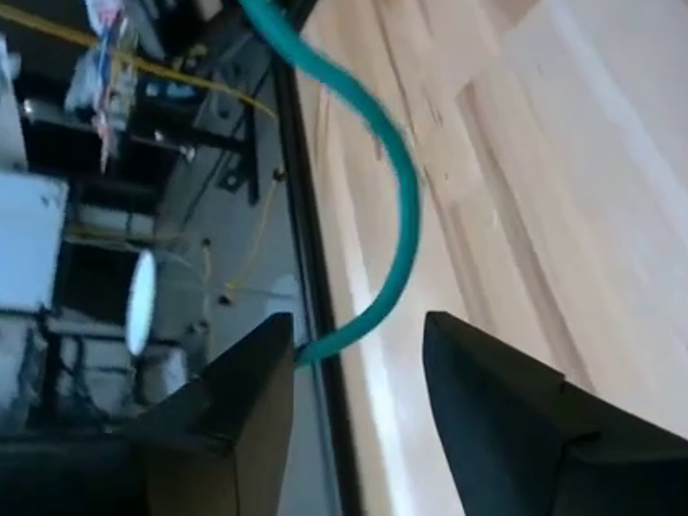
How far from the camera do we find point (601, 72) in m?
0.27

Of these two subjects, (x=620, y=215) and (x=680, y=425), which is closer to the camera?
(x=680, y=425)

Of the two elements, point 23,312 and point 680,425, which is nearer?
point 680,425

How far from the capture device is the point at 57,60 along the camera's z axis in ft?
11.45

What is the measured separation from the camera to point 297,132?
0.57m

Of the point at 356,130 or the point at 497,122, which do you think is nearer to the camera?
the point at 497,122

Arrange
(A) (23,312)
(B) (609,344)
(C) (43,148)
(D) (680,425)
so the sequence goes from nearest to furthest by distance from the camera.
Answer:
(D) (680,425), (B) (609,344), (A) (23,312), (C) (43,148)

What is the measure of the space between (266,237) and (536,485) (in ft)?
8.75

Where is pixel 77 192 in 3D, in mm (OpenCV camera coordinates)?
(-2562, -630, 4809)

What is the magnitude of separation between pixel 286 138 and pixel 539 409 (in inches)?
20.70

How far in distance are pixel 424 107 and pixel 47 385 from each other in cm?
322.3

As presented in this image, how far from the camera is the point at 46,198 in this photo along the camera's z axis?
4.29 meters

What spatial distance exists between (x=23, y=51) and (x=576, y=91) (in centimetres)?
411.8

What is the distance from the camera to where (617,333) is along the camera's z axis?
245mm

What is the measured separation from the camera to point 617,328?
0.25m

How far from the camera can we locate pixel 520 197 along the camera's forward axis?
0.30m

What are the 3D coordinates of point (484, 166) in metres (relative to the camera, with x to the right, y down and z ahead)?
(0.085, -0.056, 0.330)

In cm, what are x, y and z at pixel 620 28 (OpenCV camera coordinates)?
(13.5, -11.2, 26.6)

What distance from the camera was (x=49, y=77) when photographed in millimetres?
3574

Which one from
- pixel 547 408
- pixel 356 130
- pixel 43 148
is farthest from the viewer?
pixel 43 148

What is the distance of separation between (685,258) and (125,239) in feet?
16.98

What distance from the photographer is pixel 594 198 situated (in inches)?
10.39

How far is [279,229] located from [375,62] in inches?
84.31
